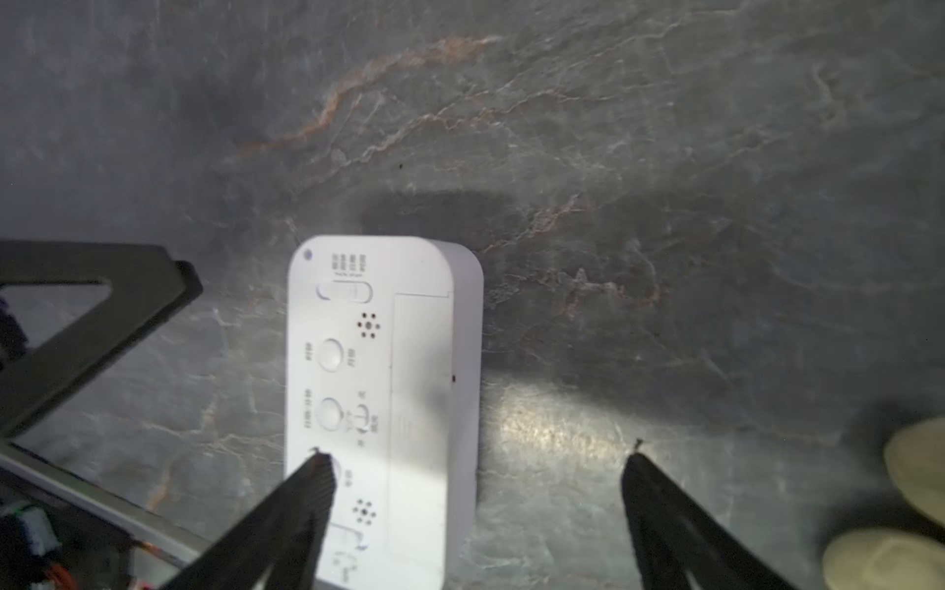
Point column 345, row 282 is 1.8in above the table.
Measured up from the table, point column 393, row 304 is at 1.8in.
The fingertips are 2.7in off the table.
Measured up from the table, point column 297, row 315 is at 1.8in.
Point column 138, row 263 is 3.5in above the table.
